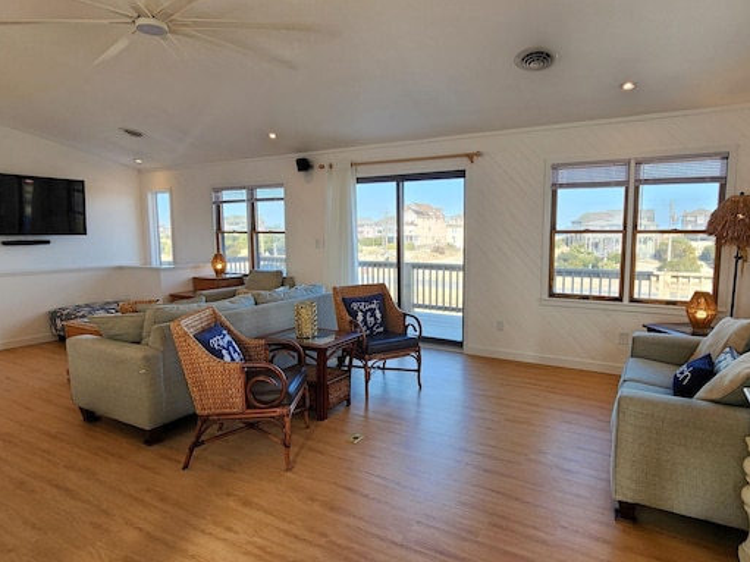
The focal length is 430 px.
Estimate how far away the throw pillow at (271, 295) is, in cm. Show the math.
Edge pixels: (251, 295), (289, 290)
Actual size ≈ 34.7 cm
Size in the image = sqrt((289 - 251)^2 + (295 - 290)^2) = 38 px
Depth = focal length * actual size / size in the image = 430 * 34.7 / 38 = 392.7 cm
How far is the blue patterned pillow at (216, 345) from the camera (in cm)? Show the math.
Edge pixels: (206, 327), (238, 363)
Actual size ≈ 30.2 cm
Size in the image = sqrt((238 - 206)^2 + (363 - 327)^2) = 48 px
Depth = focal length * actual size / size in the image = 430 * 30.2 / 48 = 270.5 cm
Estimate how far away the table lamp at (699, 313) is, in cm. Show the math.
Edge pixels: (701, 290), (701, 335)
Actual size ≈ 37.2 cm
Size in the image = 335 - 290 = 45 px
Depth = focal length * actual size / size in the image = 430 * 37.2 / 45 = 355.5 cm
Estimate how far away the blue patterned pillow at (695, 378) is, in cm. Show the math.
Edge pixels: (673, 394), (711, 356)
Actual size ≈ 28.7 cm
Size in the image = sqrt((711 - 673)^2 + (394 - 356)^2) = 54 px
Depth = focal length * actual size / size in the image = 430 * 28.7 / 54 = 228.5 cm
